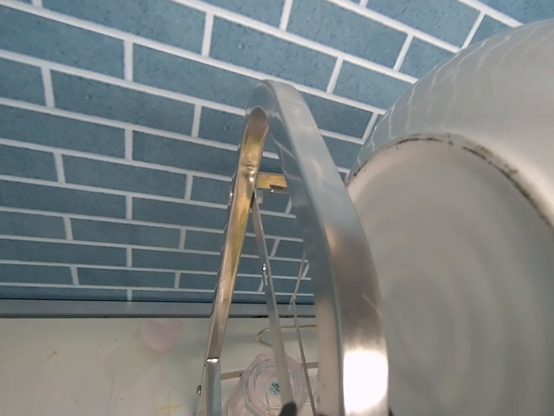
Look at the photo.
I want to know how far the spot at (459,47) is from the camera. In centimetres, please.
34.4 centimetres
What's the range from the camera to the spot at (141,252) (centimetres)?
48.3 centimetres
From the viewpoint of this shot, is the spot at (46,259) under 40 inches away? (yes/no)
Yes
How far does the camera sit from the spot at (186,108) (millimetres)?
365 millimetres
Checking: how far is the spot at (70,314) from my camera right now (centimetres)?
50.1 centimetres
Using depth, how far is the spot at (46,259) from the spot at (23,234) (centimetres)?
4.4 centimetres
